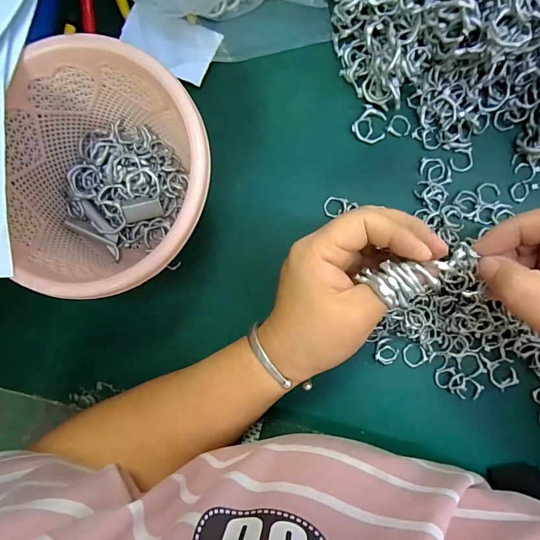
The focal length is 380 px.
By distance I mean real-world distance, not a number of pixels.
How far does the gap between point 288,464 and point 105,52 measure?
25.6 cm

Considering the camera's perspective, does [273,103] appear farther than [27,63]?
Yes

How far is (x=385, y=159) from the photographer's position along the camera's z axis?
0.30 metres

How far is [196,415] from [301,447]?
0.227 ft

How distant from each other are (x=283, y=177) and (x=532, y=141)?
186 millimetres

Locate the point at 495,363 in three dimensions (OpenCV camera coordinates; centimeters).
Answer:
(16.8, 7.0, 28.0)

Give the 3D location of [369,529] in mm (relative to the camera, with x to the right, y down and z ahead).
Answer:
(44, 115, 163)

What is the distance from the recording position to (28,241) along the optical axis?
10.04 inches

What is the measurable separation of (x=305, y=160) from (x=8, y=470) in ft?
0.91

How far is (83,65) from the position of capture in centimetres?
24.3

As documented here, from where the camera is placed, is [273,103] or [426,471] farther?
[273,103]

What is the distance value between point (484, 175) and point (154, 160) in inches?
9.93

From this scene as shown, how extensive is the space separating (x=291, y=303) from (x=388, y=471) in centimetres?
10.6

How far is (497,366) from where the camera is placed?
0.917ft

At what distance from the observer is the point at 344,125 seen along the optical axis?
0.989 ft

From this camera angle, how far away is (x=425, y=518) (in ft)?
0.56

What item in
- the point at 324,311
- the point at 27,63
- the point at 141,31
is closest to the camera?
the point at 324,311

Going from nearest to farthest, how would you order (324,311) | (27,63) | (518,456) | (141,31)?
(324,311) < (27,63) < (518,456) < (141,31)

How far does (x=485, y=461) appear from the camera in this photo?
0.28 meters

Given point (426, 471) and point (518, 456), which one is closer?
point (426, 471)

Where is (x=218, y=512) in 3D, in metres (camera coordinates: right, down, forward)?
(-0.022, 0.106, 0.162)

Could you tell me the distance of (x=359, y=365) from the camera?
0.953ft

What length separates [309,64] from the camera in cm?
30.8
